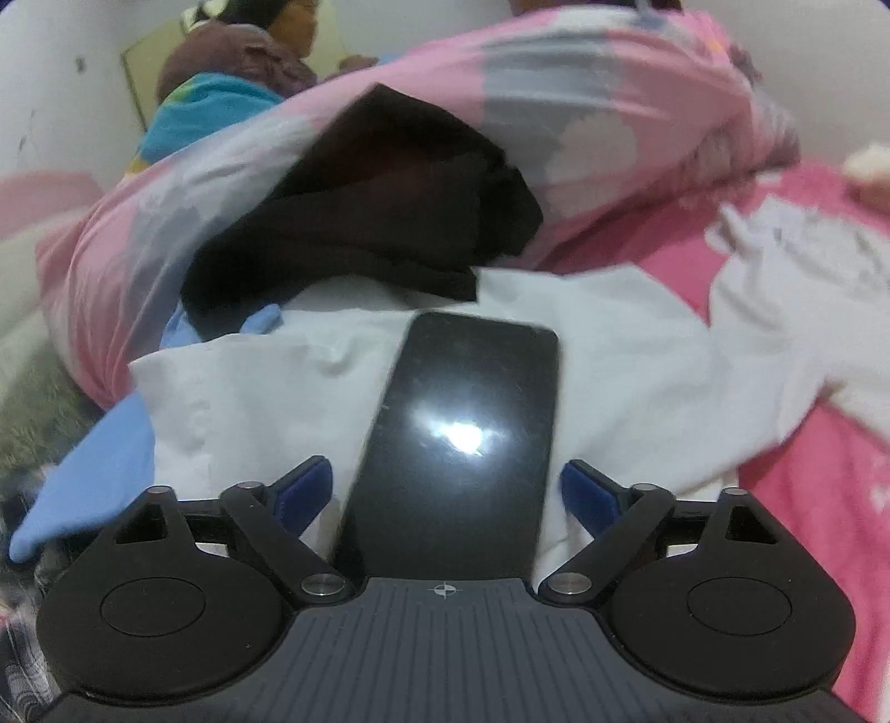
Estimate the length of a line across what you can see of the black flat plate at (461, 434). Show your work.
True span ≈ 7.5 cm
Opposite edges: (368, 442), (546, 472)
Span in pixels = √((546 - 368)² + (472 - 442)²) = 181 px
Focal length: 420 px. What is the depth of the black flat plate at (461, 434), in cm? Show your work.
Depth = focal length × true span / span in pixels = 420 × 7.5 / 181 = 17.4 cm
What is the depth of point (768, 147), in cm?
55.5
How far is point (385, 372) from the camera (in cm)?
20.0
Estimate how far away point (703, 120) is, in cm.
40.7
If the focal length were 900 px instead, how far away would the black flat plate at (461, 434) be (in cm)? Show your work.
Depth = focal length × true span / span in pixels = 900 × 7.5 / 181 = 37.3 cm
